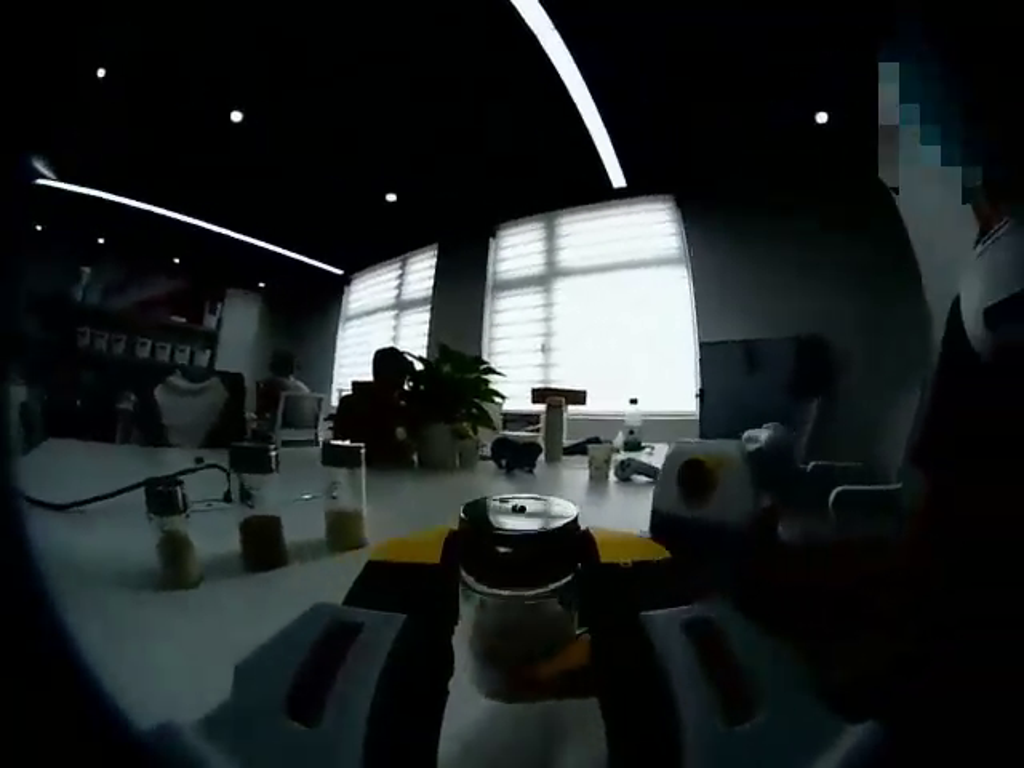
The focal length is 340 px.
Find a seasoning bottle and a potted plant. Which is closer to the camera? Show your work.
Seasoning bottle: pixel (343, 460), depth ≈ 31.5 cm
Potted plant: pixel (450, 396), depth ≈ 96.8 cm
Comparison: 31.5 < 96.8
Closer to the camera: seasoning bottle
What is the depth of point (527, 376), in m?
2.675
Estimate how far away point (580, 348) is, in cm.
251.0
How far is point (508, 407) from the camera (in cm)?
271.6
